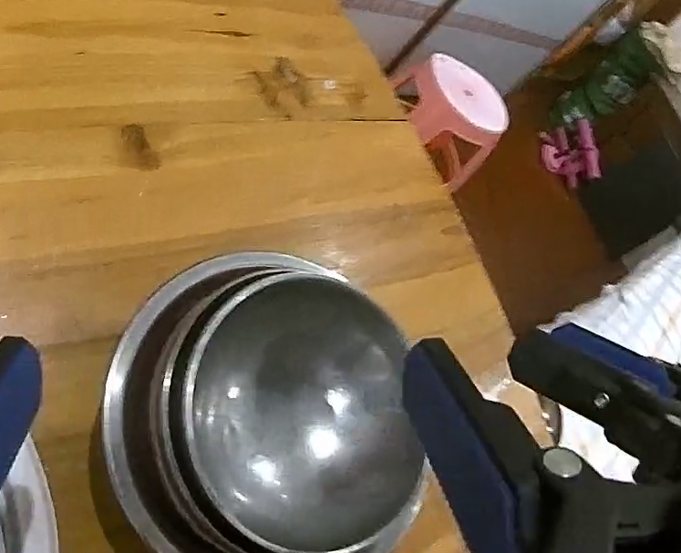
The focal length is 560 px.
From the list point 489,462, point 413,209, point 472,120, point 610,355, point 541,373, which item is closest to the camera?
point 489,462

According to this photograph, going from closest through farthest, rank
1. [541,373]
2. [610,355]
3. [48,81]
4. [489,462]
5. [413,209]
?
[489,462], [541,373], [610,355], [48,81], [413,209]

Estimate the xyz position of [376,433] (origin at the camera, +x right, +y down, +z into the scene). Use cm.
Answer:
(1.6, 6.2, 21.6)

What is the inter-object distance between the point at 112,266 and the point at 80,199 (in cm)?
3.9

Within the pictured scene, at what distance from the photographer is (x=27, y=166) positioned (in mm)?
246

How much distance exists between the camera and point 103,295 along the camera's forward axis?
247mm

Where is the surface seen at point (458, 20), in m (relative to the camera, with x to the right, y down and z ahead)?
(0.346, -0.673, 1.394)

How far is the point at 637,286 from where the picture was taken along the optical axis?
1.126 meters

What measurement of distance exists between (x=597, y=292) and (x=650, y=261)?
0.622 m

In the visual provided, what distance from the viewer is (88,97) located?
283 millimetres

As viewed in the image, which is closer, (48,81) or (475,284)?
(48,81)

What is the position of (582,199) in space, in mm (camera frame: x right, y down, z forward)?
(1000, -275, 2137)

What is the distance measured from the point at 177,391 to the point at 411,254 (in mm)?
231

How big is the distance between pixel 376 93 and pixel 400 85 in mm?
1011

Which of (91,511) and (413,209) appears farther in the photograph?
(413,209)

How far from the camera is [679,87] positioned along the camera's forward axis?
6.419ft

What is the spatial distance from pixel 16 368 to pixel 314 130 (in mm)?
308

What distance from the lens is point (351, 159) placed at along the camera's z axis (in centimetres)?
38.5

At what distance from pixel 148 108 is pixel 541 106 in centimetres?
235.7

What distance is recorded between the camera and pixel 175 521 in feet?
0.579

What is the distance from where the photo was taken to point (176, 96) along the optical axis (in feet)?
1.051

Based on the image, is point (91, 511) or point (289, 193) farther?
point (289, 193)

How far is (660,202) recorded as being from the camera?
6.368 ft
